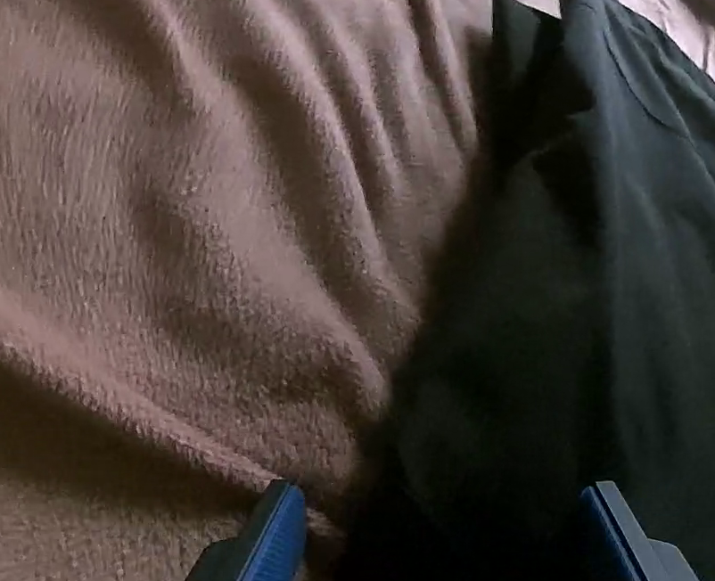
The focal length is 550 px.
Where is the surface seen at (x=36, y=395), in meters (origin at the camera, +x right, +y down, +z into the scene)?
(-0.061, 0.018, 0.088)

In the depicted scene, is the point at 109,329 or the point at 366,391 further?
the point at 366,391

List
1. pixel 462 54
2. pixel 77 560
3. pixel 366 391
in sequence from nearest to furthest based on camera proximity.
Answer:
pixel 77 560, pixel 366 391, pixel 462 54

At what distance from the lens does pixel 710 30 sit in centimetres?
53.6

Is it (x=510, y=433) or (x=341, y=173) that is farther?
(x=341, y=173)

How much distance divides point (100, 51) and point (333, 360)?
0.339 ft

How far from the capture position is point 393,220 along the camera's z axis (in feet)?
0.511

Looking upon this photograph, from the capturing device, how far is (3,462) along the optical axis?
0.268 ft

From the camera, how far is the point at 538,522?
0.105m

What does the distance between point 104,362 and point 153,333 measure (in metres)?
0.013

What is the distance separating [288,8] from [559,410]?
0.151 metres

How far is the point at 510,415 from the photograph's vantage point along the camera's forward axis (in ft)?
0.385

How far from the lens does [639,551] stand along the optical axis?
7.8cm

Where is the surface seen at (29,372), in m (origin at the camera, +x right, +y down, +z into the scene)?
(-0.062, 0.014, 0.088)

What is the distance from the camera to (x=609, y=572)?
3.21 inches

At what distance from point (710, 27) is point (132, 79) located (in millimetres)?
716

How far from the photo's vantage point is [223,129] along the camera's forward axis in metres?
0.136

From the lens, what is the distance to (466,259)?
0.165 m

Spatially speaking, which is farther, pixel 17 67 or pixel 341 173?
pixel 341 173

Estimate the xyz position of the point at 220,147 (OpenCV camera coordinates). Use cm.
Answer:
(-3.5, -3.7, 13.4)

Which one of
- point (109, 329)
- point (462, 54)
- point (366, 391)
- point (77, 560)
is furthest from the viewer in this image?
point (462, 54)

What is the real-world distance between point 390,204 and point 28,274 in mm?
100

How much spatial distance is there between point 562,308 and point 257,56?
11.2 cm
